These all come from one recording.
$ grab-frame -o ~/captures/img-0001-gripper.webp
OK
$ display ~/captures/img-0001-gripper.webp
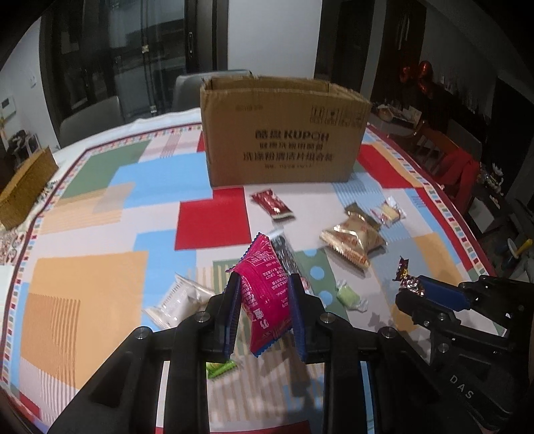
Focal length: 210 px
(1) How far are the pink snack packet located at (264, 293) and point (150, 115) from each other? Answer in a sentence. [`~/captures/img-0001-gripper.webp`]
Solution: As the crow flies, the pink snack packet located at (264, 293) to point (150, 115) is 1685 millimetres.
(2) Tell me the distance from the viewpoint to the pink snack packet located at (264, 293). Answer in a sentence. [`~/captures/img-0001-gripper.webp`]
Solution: From where the picture was taken, the pink snack packet located at (264, 293) is about 111 millimetres away.
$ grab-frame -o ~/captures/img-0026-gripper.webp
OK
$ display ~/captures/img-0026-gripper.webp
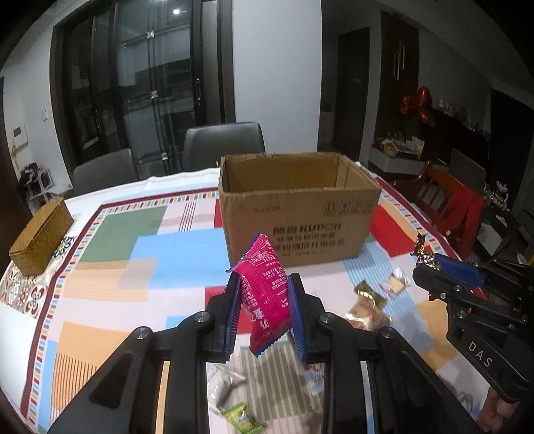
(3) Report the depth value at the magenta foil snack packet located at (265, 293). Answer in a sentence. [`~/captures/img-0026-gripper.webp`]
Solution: The depth at the magenta foil snack packet located at (265, 293) is 112 millimetres.
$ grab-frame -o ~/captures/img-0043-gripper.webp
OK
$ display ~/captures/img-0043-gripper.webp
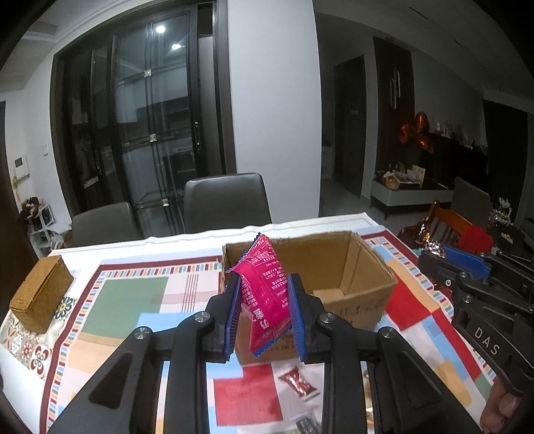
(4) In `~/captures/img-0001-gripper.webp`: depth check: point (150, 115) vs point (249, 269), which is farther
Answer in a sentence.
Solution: Comparing point (249, 269) and point (150, 115), the more distant object is point (150, 115).
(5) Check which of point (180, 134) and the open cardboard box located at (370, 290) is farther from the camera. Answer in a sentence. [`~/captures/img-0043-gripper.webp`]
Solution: Of point (180, 134) and the open cardboard box located at (370, 290), the camera is farther from point (180, 134).
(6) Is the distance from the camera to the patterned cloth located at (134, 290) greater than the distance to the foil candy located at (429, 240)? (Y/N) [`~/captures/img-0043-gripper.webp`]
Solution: Y
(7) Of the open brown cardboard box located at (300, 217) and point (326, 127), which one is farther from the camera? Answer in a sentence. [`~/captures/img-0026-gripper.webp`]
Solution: Looking at point (326, 127) and the open brown cardboard box located at (300, 217), the one further back is point (326, 127).
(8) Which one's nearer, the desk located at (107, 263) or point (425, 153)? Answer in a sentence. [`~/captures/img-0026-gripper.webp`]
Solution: Of the two, the desk located at (107, 263) and point (425, 153), the one nearest the camera is the desk located at (107, 263).
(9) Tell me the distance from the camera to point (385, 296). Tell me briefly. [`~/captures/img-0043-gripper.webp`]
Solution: The camera sees point (385, 296) at a depth of 231 millimetres.
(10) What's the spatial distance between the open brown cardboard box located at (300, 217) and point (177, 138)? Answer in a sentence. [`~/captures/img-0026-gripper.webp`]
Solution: The distance separating the open brown cardboard box located at (300, 217) and point (177, 138) is roughly 1441 millimetres.
